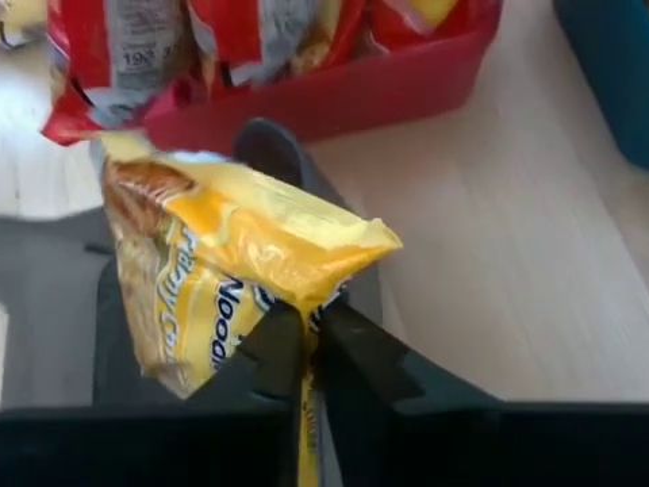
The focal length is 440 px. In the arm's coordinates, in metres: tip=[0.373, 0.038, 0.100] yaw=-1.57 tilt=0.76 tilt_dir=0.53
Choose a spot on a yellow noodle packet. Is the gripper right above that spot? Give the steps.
Yellow noodle packet: at (234, 264)
Spot straight below the gripper: (394, 340)
Error right in the picture ~ -0.011 m
Error up in the picture ~ 0.010 m
Picture right, in the arm's axes = (cos(yaw), sin(yaw)) = (cos(-1.57), sin(-1.57)) = (0.001, -1.000)
Picture up, in the arm's axes = (-sin(yaw), cos(yaw)) = (1.000, 0.001)
Move = error right * picture right + error up * picture up = -0.011 * (0.001, -1.000) + 0.010 * (1.000, 0.001) = (0.010, 0.011) m
Goal = tip + move = (0.373, 0.038) + (0.010, 0.011) = (0.383, 0.049) m
Length of the move = sqrt(0.010**2 + 0.011**2) = 0.015 m
Lined up (within 0.02 m)? 0.015 < 0.02, so yes
